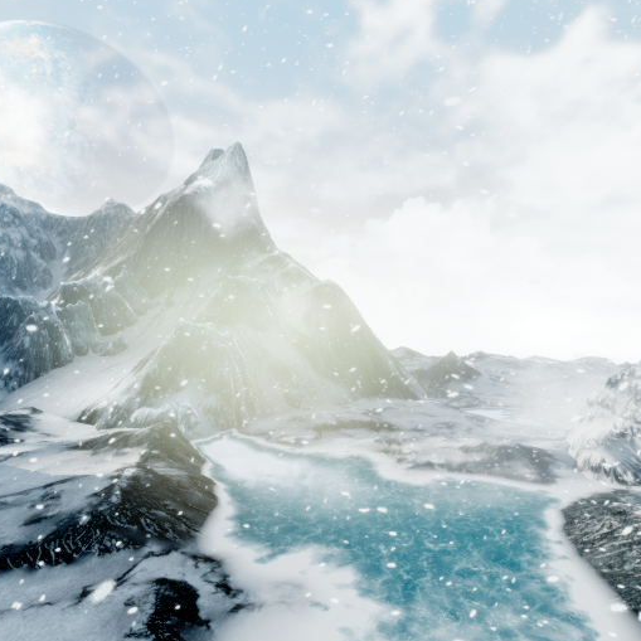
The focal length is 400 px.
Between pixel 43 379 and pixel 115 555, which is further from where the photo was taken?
pixel 43 379

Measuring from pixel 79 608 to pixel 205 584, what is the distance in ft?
6.62

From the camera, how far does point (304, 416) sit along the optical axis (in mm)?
23666

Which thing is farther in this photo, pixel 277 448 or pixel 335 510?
pixel 277 448

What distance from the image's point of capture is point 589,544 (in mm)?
9192

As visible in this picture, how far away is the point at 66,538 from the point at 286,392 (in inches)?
745

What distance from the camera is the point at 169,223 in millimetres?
48698

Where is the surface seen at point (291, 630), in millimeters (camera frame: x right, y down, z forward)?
(-460, 5223, 7030)

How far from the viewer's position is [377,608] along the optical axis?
25.4ft

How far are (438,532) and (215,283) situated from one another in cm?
3642

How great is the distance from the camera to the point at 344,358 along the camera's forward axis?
33746mm

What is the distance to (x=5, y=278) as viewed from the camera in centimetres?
6460

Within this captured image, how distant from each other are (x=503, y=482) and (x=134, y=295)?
37.8 m

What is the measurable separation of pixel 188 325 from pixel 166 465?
13903 mm

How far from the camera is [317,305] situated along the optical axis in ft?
121

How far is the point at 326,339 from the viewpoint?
34.4 m

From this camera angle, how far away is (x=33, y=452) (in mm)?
16074

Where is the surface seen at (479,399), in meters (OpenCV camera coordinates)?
(13.26, 6.59, 32.82)

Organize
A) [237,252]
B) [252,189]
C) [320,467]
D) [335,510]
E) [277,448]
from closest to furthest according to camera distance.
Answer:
[335,510], [320,467], [277,448], [237,252], [252,189]

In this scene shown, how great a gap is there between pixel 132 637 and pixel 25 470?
1068 centimetres

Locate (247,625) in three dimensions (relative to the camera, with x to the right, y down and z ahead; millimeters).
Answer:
(-1201, 5134, 7077)

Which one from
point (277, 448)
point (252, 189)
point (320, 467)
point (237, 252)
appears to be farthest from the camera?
point (252, 189)

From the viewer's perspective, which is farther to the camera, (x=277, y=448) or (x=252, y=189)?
(x=252, y=189)
